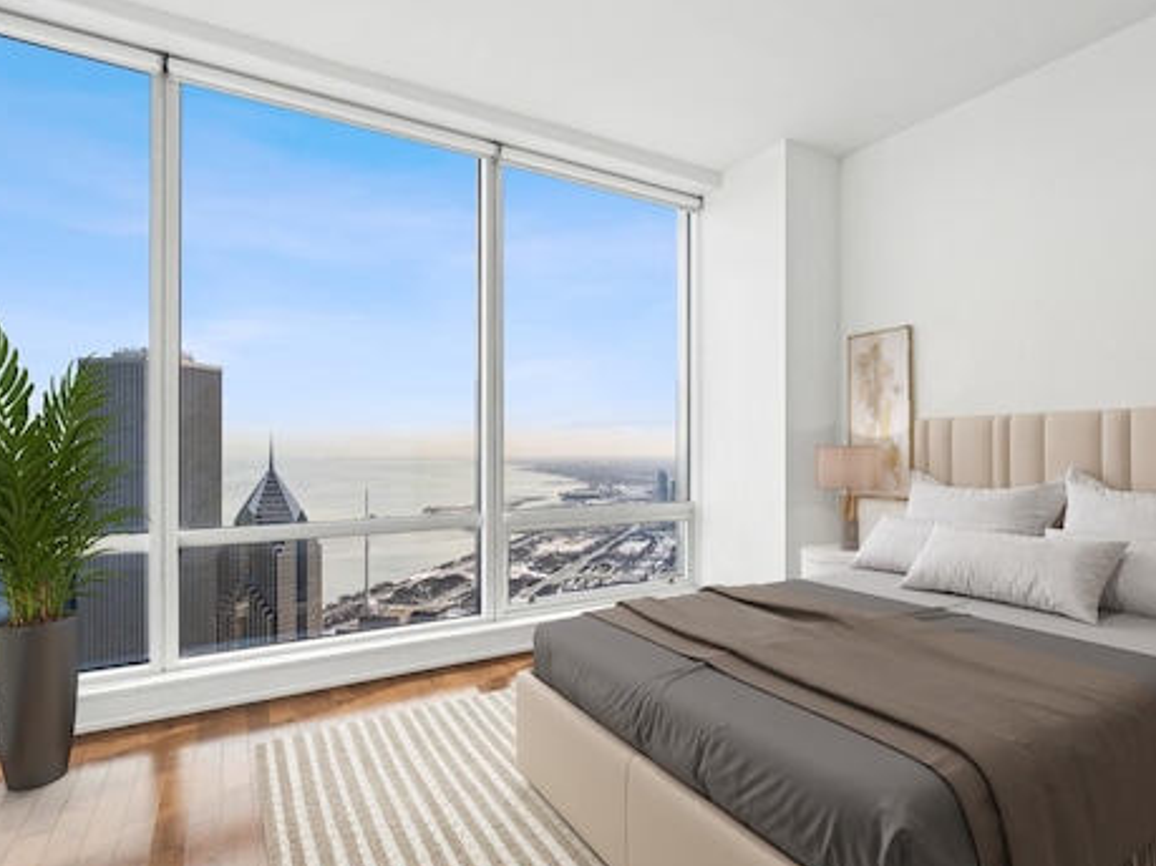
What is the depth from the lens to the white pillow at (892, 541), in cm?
328.3
